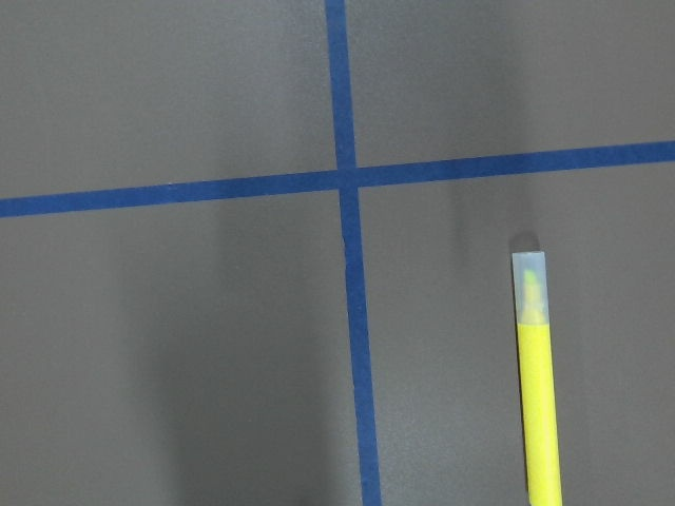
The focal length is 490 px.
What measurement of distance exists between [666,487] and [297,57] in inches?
11.57

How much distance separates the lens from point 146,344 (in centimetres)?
26.5

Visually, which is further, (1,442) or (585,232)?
(1,442)

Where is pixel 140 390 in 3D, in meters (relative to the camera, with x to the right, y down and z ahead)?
(-0.108, 0.076, 0.267)

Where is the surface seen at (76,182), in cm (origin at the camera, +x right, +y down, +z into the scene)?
(-14.1, -3.7, 26.3)

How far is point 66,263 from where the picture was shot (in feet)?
0.871

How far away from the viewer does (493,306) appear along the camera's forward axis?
25.2 cm

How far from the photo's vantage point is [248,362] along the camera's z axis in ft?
0.858

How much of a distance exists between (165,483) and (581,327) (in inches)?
9.40

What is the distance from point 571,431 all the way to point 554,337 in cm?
5.0

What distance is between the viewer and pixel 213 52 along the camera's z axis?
25.4 centimetres

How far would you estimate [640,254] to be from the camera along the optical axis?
0.805 feet

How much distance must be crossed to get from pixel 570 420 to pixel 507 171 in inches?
5.24

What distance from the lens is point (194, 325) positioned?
26.3 cm

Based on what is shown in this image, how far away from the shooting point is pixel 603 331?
0.817 ft

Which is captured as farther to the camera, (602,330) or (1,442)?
(1,442)

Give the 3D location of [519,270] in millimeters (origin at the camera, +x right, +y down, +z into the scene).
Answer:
(91, 10, 244)

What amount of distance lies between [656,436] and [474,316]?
11.3 cm

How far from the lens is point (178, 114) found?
0.257m

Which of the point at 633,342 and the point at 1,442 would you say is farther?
the point at 1,442

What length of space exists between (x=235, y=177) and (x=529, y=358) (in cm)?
17.7
